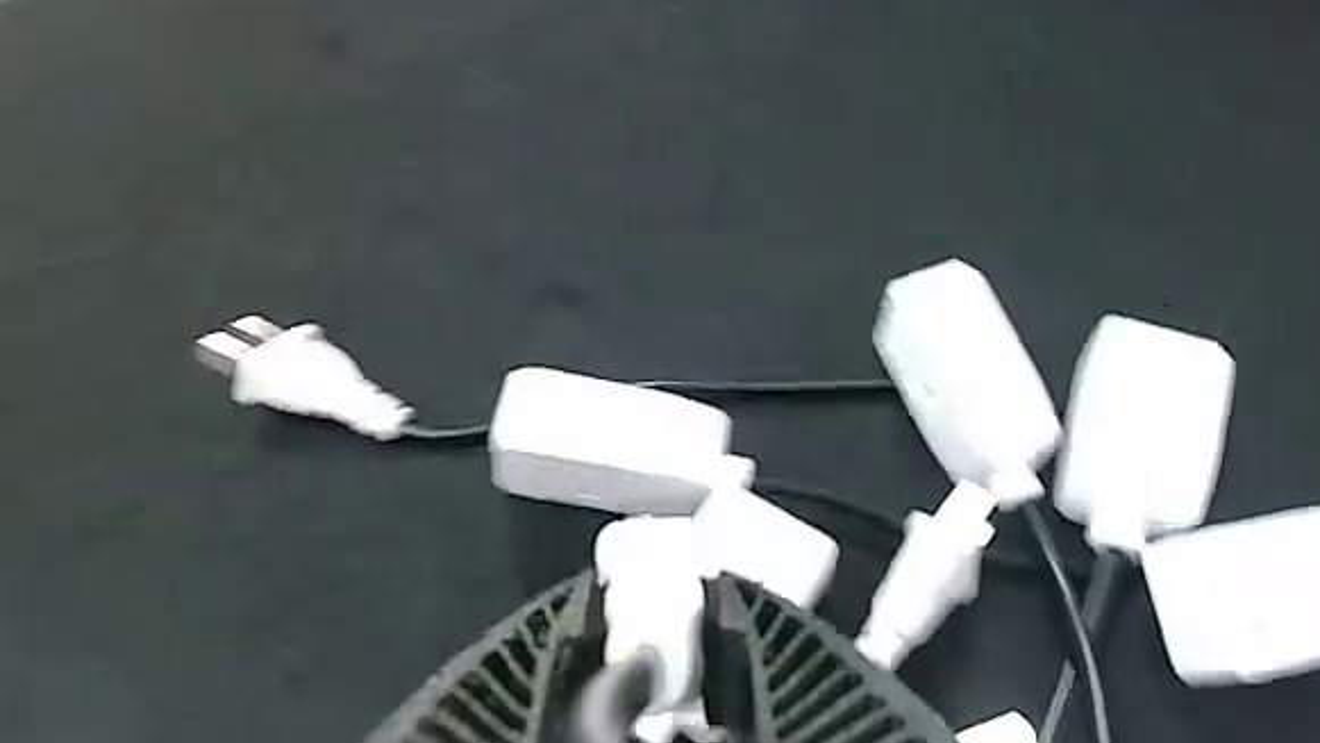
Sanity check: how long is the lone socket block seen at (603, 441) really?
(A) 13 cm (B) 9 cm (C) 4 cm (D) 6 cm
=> (D) 6 cm
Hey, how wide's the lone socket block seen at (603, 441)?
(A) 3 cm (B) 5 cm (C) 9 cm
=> (A) 3 cm
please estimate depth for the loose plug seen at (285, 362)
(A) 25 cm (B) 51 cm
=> (A) 25 cm
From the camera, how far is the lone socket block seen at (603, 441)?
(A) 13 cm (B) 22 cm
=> (B) 22 cm
